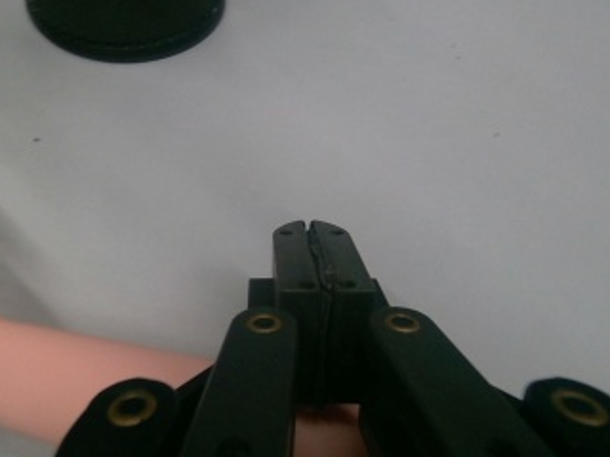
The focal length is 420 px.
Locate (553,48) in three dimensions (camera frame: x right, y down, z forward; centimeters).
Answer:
(11.7, -8.6, 20.5)

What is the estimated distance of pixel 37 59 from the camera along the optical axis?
6.02 inches

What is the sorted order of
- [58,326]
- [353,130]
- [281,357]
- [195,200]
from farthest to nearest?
1. [353,130]
2. [195,200]
3. [58,326]
4. [281,357]

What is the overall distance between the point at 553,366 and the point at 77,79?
7.47 inches

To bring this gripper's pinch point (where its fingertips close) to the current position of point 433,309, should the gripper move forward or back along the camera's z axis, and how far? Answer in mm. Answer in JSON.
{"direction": "forward", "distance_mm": 18}

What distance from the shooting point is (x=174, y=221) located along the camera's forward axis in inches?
5.13

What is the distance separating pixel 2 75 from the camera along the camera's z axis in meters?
0.147

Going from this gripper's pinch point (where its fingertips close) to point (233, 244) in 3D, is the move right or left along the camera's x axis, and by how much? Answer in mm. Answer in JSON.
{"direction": "left", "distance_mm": 22}

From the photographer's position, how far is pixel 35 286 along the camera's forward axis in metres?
0.113

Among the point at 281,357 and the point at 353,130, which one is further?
the point at 353,130

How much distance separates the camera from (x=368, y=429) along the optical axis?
72mm

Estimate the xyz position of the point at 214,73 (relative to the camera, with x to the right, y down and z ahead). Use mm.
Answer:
(-37, -62, 164)

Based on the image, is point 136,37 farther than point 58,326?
Yes

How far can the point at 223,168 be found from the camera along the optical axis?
0.143 meters

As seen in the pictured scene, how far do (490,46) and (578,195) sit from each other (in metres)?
0.082

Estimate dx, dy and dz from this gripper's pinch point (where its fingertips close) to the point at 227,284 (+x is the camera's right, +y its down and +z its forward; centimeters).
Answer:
(-2.3, 1.0, 1.1)

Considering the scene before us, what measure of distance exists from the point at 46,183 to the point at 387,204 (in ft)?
0.376

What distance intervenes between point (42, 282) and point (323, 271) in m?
0.087

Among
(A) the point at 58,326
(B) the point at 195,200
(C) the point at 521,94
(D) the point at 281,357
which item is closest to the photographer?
(D) the point at 281,357

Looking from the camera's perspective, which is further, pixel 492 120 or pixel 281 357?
pixel 492 120

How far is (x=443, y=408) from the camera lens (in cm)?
5.3

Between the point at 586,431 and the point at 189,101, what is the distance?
148 millimetres

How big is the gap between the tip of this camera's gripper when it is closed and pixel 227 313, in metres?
0.029

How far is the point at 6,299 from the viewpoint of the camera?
4.34 inches

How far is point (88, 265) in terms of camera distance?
4.68 inches

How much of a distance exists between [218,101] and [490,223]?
10.9 centimetres

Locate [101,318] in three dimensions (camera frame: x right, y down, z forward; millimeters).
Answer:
(-57, 26, 112)
